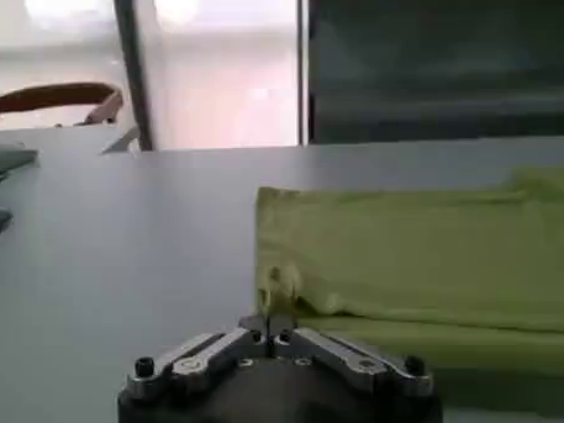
I want the one farther from the camera, the spot at pixel <87, 110> or the spot at pixel <544, 79>.
=> The spot at pixel <87, 110>
Which one is closer to the lens, the spot at pixel <77, 414> or the spot at pixel <221, 38>, in this image?
=> The spot at pixel <77, 414>
I need to know which is nearer the camera, the spot at pixel <130, 294> or the spot at pixel <407, 202>.
=> The spot at pixel <130, 294>
What's the depth to the spot at pixel <486, 389>?
=> 22.2 centimeters
What's the as-the-crow-flies distance from the spot at pixel <407, 202> to the spot at pixel <87, 110>?
=> 161.1 centimeters
